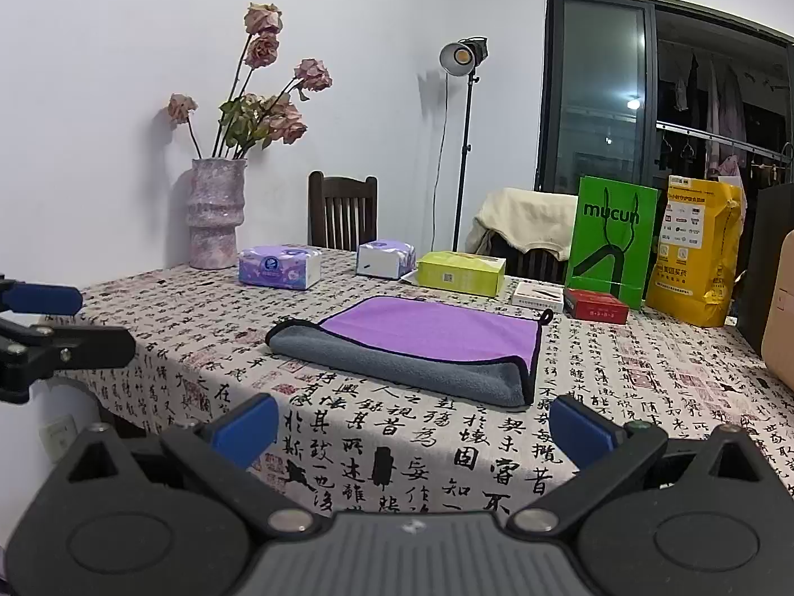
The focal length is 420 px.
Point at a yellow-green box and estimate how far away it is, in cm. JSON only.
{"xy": [443, 270], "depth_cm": 83.3}
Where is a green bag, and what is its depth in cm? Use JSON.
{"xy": [615, 214], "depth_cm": 80.9}
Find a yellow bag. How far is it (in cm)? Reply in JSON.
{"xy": [693, 275], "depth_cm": 74.5}
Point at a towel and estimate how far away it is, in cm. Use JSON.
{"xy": [531, 219], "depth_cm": 169.6}
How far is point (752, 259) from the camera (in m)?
0.707
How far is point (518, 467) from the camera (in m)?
0.298
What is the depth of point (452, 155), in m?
2.129
